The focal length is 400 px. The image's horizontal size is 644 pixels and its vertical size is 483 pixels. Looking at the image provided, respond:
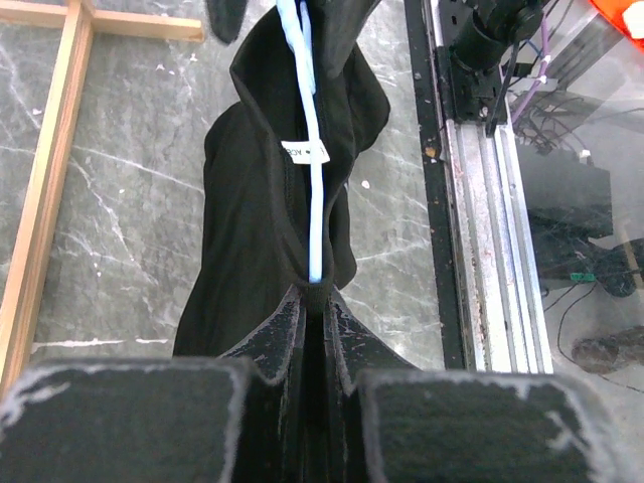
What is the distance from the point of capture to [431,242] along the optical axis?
45.5 centimetres

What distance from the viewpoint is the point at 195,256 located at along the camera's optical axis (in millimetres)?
422

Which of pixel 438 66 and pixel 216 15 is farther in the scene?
pixel 438 66

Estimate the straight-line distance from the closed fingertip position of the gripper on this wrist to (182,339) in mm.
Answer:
290

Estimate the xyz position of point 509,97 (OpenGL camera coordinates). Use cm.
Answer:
(26.3, 20.5, -54.4)

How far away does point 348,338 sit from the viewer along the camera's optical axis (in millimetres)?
93

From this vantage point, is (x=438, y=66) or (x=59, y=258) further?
(x=438, y=66)

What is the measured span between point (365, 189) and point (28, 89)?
0.409 m

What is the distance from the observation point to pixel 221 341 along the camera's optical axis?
388mm

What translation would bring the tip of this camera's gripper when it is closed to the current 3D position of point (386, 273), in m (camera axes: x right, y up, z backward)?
(0.072, -0.014, -0.290)

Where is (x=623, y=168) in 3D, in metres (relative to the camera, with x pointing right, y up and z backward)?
(0.552, 0.138, -0.710)

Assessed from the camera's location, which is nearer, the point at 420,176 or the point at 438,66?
the point at 420,176

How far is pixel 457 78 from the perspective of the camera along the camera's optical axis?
1.658 feet

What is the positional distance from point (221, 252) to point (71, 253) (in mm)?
157

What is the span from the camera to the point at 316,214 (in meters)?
0.125

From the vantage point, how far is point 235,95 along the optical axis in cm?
47.8

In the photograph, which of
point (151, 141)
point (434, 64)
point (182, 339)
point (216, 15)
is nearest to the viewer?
point (216, 15)

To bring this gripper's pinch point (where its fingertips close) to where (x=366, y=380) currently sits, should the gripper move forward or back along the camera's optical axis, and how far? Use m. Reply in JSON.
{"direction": "back", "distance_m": 0.115}

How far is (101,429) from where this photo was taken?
3.1 centimetres

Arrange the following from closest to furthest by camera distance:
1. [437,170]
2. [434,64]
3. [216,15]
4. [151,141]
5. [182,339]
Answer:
[216,15] < [182,339] < [151,141] < [437,170] < [434,64]

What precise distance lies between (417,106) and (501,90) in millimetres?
104

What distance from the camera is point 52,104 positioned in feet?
1.325

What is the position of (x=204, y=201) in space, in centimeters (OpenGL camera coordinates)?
(-12.9, 4.7, -43.8)

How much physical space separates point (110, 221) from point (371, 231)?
0.287 m

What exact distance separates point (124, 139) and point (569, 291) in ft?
3.245

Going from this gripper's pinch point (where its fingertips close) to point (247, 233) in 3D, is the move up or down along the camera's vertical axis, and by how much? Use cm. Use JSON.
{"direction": "up", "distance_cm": 3.0}

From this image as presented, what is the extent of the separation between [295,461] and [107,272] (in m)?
0.403
